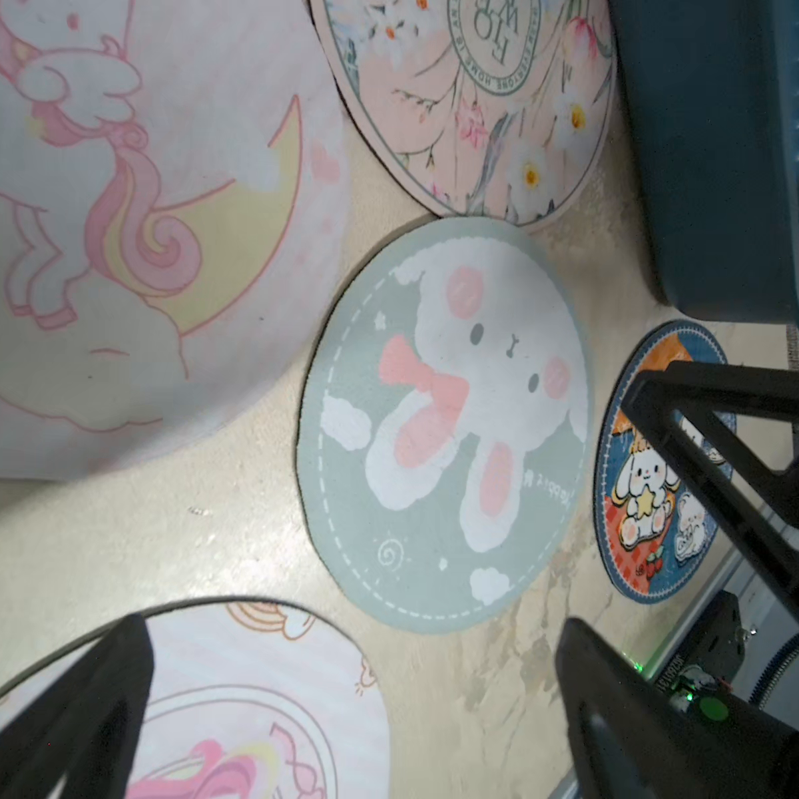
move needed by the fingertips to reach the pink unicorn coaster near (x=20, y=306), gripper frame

9.2 centimetres left, 5.3 centimetres up and 5.3 centimetres forward to get there.

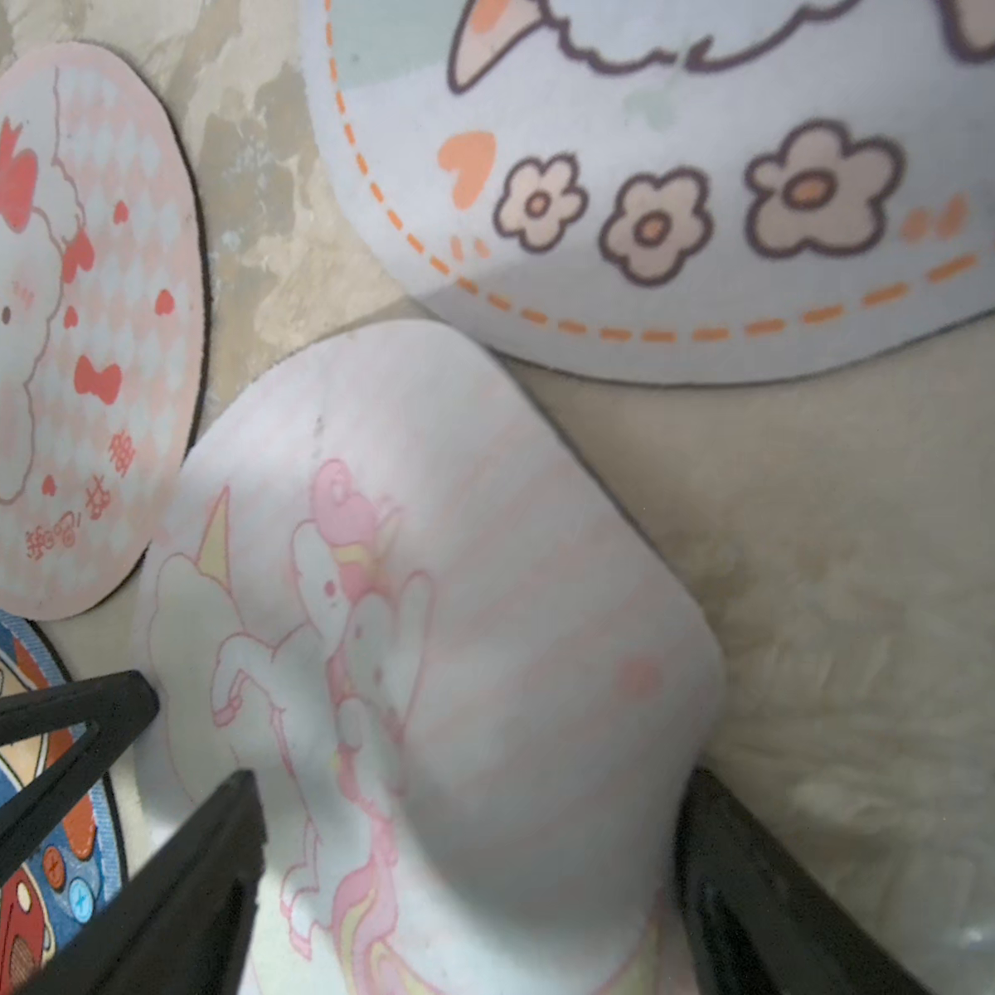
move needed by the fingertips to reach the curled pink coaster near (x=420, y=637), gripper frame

1.0 centimetres left, 1.5 centimetres up and 2.4 centimetres forward to get there.

